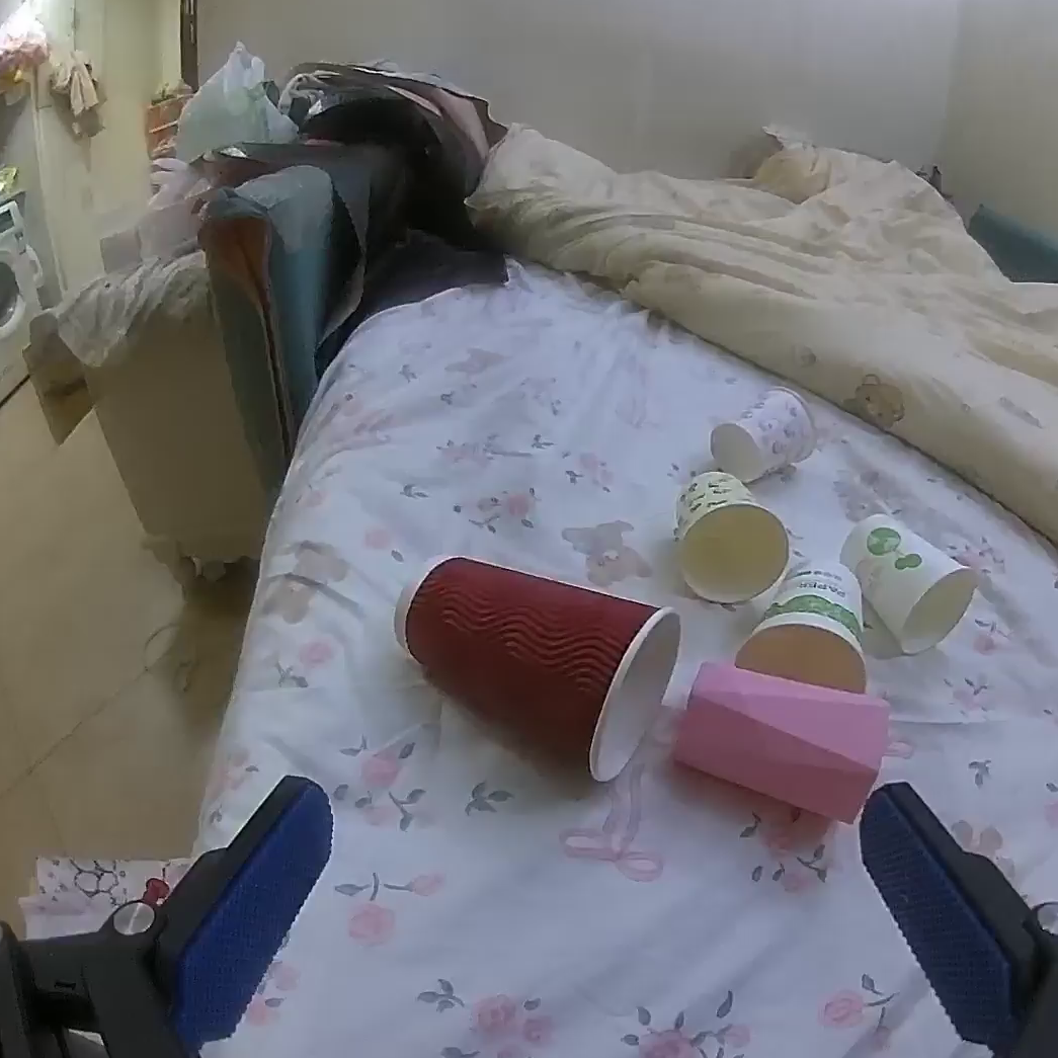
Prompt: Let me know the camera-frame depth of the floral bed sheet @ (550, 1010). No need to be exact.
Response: 0.21 meters

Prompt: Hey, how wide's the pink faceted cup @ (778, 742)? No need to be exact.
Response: 0.06 meters

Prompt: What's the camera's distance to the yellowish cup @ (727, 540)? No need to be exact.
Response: 0.37 meters

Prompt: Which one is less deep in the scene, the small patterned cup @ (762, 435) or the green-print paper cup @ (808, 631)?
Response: the green-print paper cup

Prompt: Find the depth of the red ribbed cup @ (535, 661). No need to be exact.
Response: 0.27 meters

